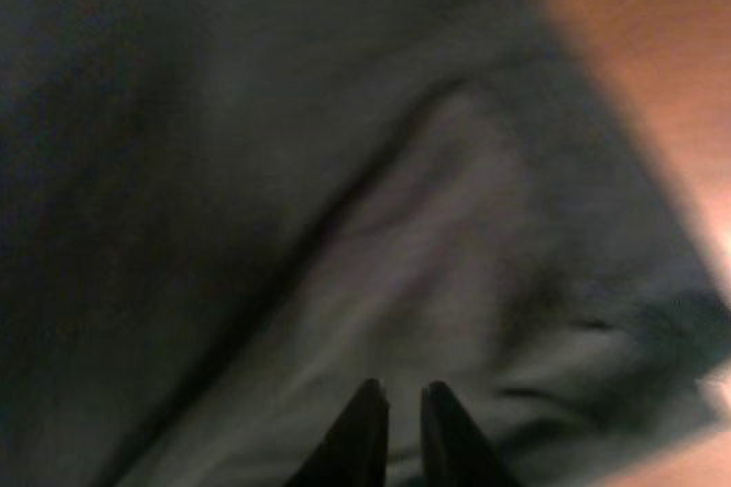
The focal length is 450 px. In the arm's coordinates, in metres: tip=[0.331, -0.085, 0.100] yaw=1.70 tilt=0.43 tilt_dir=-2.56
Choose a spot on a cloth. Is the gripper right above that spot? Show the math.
Cloth: pixel (314, 192)
Spot straight below the gripper: (452, 306)
Offset right in the picture ≈ -0.065 m
Offset up in the picture ≈ 0.052 m
Picture right, in the arm's axes = (cos(yaw), sin(yaw)) = (cos(1.70), sin(1.70)) = (-0.129, 0.992)
Picture up, in the arm's axes = (-sin(yaw), cos(yaw)) = (-0.992, -0.129)
Move = offset right · picture right + offset up · picture up = -0.065 · (-0.129, 0.992) + 0.052 · (-0.992, -0.129) = (-0.043, -0.071) m
Target = tip + move = (0.331, -0.085) + (-0.043, -0.071) = (0.288, -0.156) m
Distance to move = √((-0.043)² + (-0.071)²) = 0.083 m
Lined up (within 0.02 m)? 0.083 ≥ 0.02, so no
